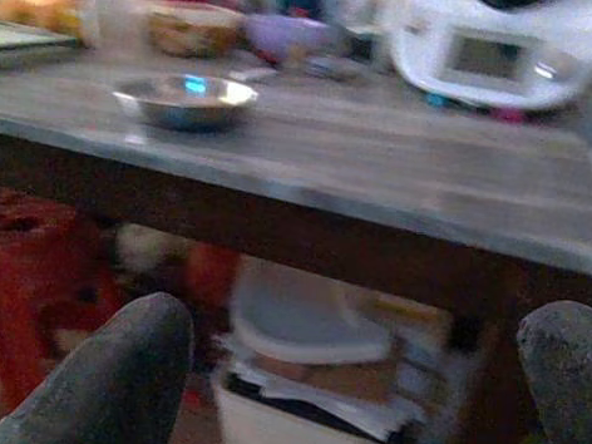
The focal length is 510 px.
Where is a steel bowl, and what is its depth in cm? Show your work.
Location: (213, 107)
Endpoints: (121, 102), (253, 102)
Apparent span = 253 - 121 = 132 px
Actual span ≈ 12.7 cm
Depth = focal length · actual span / apparent span = 510 · 12.7 / 132 = 49.1 cm
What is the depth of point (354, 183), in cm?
40.8
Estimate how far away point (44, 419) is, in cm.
6.0
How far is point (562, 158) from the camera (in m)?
0.546
